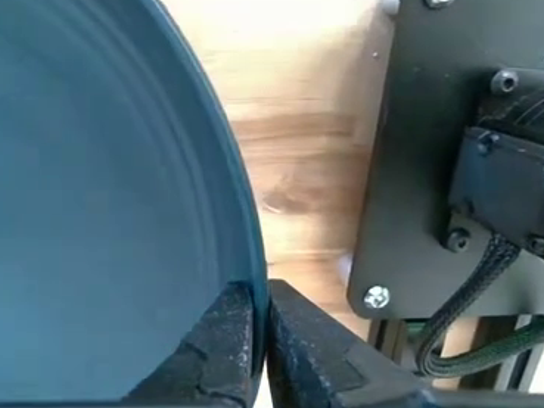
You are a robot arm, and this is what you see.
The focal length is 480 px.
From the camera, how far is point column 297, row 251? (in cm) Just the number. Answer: 20.2
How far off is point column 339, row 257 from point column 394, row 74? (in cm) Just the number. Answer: 8.0
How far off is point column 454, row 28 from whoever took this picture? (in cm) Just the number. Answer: 16.2
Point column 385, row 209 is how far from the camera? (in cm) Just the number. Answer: 18.0
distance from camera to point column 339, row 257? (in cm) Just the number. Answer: 20.9
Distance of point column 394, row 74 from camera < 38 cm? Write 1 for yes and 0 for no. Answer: 1
